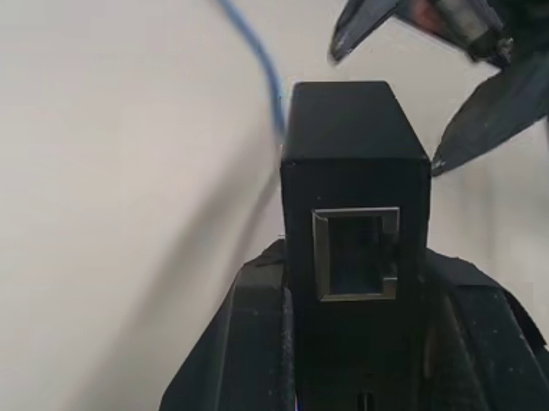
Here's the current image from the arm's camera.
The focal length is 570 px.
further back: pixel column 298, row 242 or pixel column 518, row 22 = pixel column 518, row 22
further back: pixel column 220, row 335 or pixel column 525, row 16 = pixel column 525, row 16
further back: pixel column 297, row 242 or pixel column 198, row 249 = pixel column 198, row 249
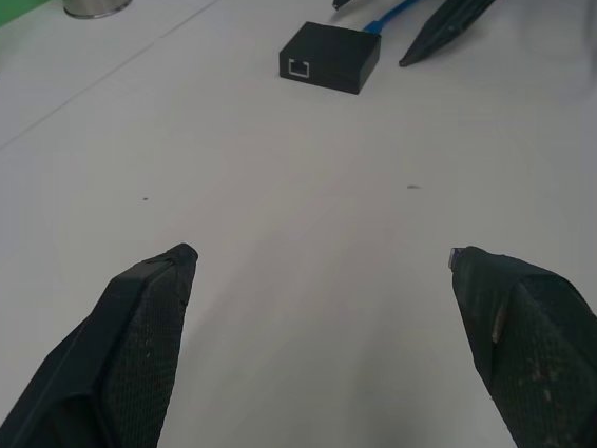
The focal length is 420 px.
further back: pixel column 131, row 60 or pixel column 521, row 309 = pixel column 131, row 60
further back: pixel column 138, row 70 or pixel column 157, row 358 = pixel column 138, row 70
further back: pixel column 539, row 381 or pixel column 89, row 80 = pixel column 89, row 80
